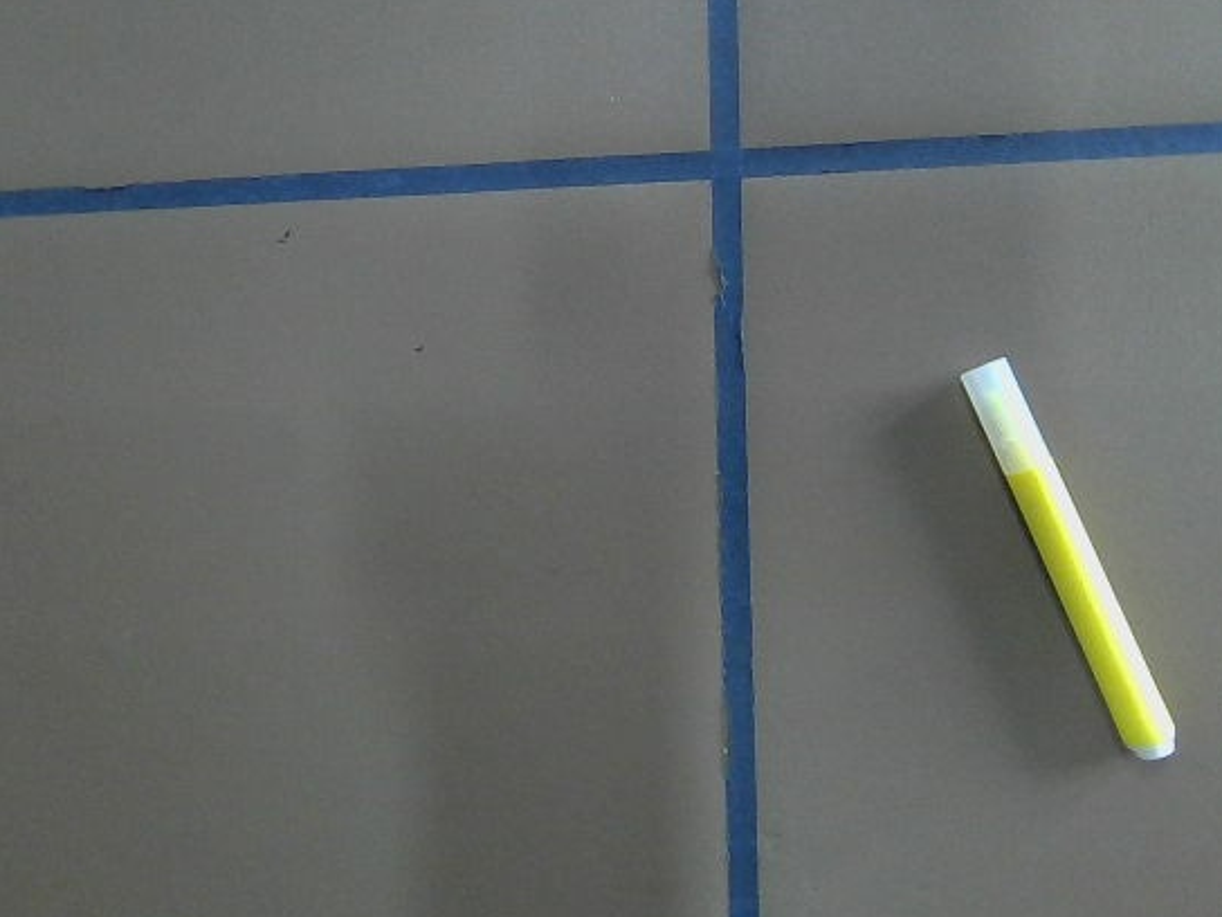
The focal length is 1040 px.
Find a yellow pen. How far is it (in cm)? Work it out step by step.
Pixel: (1104, 632)
Edges: (984, 364), (1159, 758)
Apparent span = √((1159 - 984)² + (758 - 364)²) = 431 px
True span ≈ 13.4 cm
Depth = focal length · true span / apparent span = 1040 · 13.4 / 431 = 32.3 cm
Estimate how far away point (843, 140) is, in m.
0.35
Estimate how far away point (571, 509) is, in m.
0.36
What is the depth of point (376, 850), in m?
0.36
